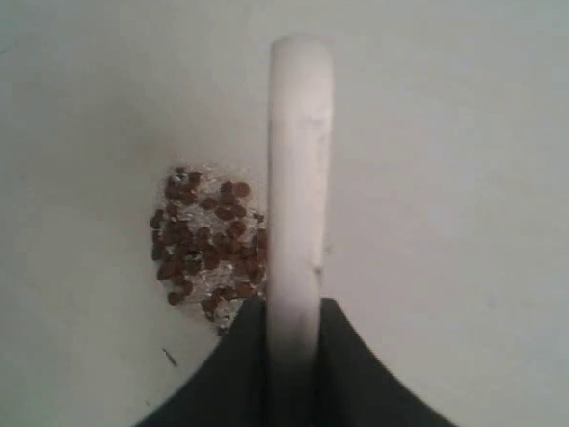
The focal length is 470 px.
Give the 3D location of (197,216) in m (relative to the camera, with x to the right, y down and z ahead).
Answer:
(-0.050, 0.002, 0.271)

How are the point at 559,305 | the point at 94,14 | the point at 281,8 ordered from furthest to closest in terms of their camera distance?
the point at 94,14 > the point at 281,8 > the point at 559,305

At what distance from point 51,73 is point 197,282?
222 millimetres

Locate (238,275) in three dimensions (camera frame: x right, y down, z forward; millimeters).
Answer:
(-24, 33, 253)

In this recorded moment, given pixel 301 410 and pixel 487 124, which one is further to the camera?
pixel 487 124

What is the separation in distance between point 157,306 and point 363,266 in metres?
0.14

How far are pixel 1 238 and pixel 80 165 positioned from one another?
0.11 meters

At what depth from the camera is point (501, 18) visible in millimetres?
201

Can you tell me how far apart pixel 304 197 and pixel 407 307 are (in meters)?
0.15

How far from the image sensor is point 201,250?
0.27m

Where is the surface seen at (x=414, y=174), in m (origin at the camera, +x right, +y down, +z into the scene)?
(0.059, -0.017, 0.214)

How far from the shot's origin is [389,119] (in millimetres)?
222

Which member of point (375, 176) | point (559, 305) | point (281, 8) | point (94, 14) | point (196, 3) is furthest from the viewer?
point (94, 14)

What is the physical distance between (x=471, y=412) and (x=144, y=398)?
19.2 centimetres

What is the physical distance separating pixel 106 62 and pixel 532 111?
0.28m

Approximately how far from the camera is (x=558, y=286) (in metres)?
0.18

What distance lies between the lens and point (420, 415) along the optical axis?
0.07 metres

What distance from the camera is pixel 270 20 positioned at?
26.4 cm

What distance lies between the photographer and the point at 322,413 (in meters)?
0.10

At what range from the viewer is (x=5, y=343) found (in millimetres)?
378

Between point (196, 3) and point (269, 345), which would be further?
point (196, 3)

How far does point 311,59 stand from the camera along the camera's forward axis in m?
0.08

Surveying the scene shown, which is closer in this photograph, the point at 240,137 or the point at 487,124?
the point at 487,124
